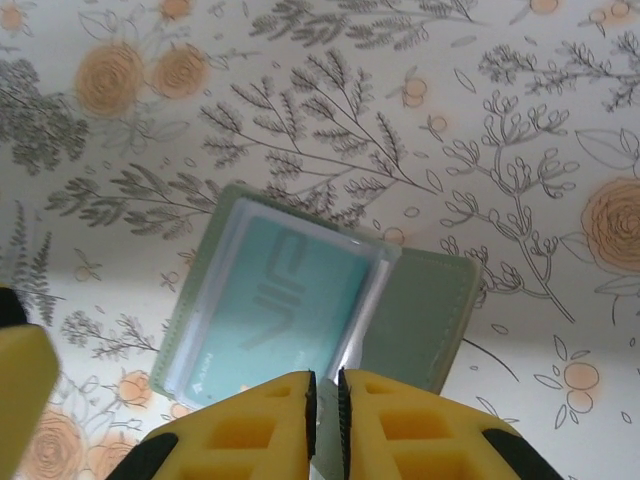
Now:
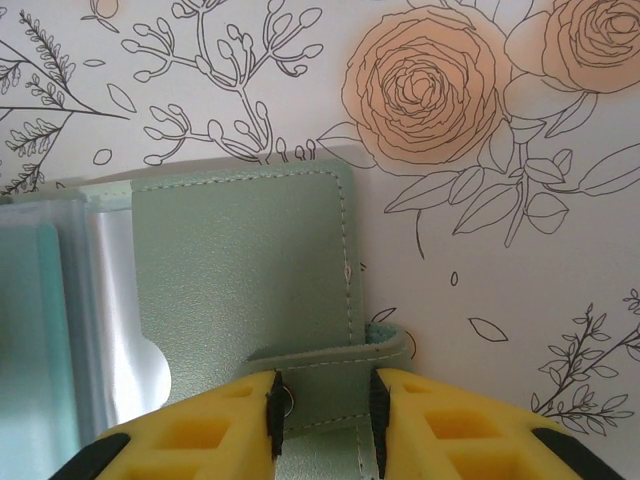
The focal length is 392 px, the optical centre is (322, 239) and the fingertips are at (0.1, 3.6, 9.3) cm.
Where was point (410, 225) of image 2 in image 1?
[609, 302]
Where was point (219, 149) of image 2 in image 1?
[494, 228]
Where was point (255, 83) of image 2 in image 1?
[527, 195]
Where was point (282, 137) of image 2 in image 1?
[537, 231]
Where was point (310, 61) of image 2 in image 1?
[565, 192]
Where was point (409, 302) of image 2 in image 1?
[599, 349]
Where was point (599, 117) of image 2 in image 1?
out of view
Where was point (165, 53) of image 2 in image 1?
[471, 162]
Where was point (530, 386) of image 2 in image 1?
out of view
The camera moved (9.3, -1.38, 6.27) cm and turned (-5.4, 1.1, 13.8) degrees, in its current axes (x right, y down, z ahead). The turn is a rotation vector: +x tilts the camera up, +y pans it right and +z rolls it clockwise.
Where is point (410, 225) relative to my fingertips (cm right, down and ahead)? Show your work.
Match in image 1: (609, 302)
Lens distortion: small
Corrected for the turn = (609, 302) rotated by (5.4, -1.1, -13.8) degrees = (599, 196)
Parallax in x = 599 - 410 = 189 px
Pixels from centre = 599 - 322 = 277 px
Depth = (focal length * move right - pixels from centre * move ahead) / parallax = (392 * 9.3 - 277 * 6.27) / 189 = (3645.6 - 1736.79) / 189 = 1908.81 / 189 = 10.1 cm
Right of the camera = (x - centre x) * depth / focal length = (410 - 322) * 10.1 / 392 = 2.3 cm
Down from the camera = (y - centre y) * depth / focal length = (225 - 239) * 10.1 / 392 = -0.4 cm
Offset = (right, down, depth) - fingertips = (2.3, -0.4, 10.1) - (0.1, 3.6, 9.3) = (2.2, -4.0, 0.8) cm
Would the fingertips close on that exact spot? no
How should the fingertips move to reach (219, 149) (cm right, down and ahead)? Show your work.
Match in image 1: (494, 228)
Lens distortion: small
Corrected for the turn = (494, 228) rotated by (5.4, -1.1, -13.8) degrees = (475, 151)
Parallax in x = 475 - 219 = 256 px
Pixels from centre = 475 - 322 = 153 px
Depth = (focal length * move right - pixels from centre * move ahead) / parallax = (392 * 9.3 - 153 * 6.27) / 256 = (3645.6 - 959.31) / 256 = 2686.29 / 256 = 10.5 cm
Right of the camera = (x - centre x) * depth / focal length = (219 - 322) * 10.5 / 392 = -2.8 cm
Down from the camera = (y - centre y) * depth / focal length = (149 - 239) * 10.5 / 392 = -2.4 cm
Offset = (right, down, depth) - fingertips = (-2.8, -2.4, 10.5) - (0.1, 3.6, 9.3) = (-2.9, -6.0, 1.2) cm
Would the fingertips close on that exact spot? no
